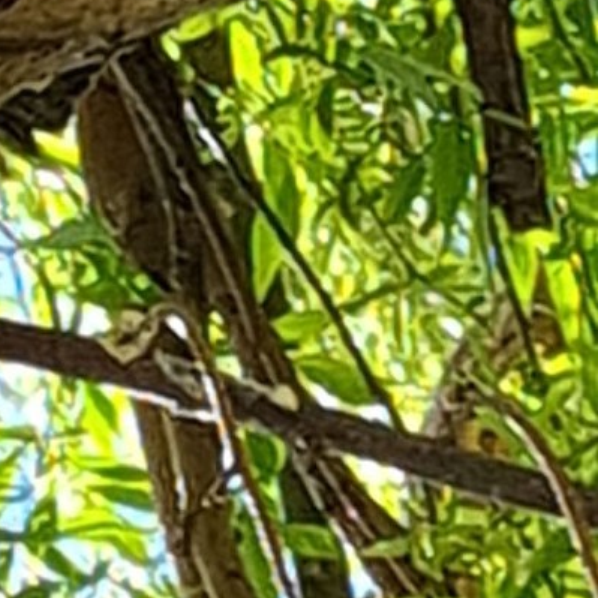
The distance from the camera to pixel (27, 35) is 136 cm.
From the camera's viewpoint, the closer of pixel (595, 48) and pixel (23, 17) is pixel (23, 17).
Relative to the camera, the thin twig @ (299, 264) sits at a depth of 146 cm.
